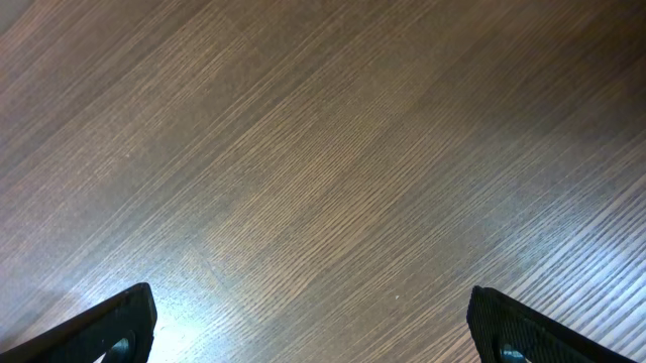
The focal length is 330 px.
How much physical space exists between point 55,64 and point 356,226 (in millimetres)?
334

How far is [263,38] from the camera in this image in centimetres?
30.2

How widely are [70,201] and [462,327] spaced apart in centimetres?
38.0

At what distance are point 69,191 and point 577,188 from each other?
1.516 ft

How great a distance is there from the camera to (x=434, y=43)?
0.288 meters

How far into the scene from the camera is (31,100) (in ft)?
1.052

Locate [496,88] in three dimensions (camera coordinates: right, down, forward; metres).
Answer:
(0.153, -0.080, 0.282)

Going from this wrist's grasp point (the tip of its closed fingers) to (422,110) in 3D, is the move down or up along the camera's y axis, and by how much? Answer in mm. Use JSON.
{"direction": "up", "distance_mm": 96}

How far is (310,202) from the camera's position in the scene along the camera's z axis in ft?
0.961

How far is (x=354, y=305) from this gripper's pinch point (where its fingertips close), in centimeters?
20.7

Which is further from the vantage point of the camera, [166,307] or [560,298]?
[166,307]

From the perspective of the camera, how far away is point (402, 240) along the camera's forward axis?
284mm

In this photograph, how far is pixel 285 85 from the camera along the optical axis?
0.980ft

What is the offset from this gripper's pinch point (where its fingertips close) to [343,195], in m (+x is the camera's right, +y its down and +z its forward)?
(0.021, -0.022, 0.196)

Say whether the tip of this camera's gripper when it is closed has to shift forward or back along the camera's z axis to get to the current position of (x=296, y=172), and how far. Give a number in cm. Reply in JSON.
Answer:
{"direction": "forward", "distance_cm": 20.0}

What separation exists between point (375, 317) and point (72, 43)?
0.389m

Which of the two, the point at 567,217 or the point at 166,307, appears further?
the point at 166,307

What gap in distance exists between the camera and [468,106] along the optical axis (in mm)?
284

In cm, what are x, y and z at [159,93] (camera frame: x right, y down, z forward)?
(-15.2, -8.3, 30.9)

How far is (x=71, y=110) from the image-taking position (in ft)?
1.039

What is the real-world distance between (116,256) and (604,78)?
46.2cm

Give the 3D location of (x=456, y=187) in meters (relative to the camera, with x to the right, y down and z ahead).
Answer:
(0.118, 0.006, 0.282)

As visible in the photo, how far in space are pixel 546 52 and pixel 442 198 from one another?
154mm

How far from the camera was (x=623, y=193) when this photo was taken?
0.886 feet
